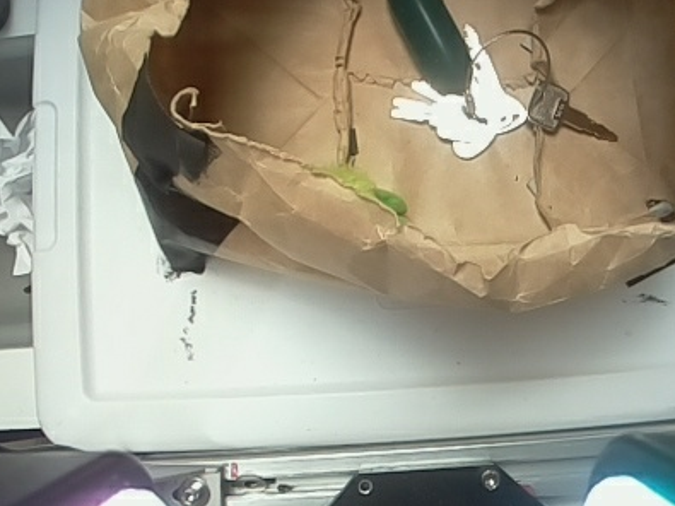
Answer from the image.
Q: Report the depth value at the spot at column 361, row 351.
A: Approx. 28.5 centimeters.
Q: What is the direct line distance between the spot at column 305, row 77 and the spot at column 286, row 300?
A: Approx. 11.9 centimeters.
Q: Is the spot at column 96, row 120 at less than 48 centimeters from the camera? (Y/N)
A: Y.
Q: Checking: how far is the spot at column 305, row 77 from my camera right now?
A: Approx. 30.6 centimeters.
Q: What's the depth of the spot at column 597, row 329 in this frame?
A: Approx. 28.1 centimeters.
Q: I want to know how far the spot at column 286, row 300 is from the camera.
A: Approx. 29.1 centimeters.
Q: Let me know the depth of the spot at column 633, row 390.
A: Approx. 27.5 centimeters.
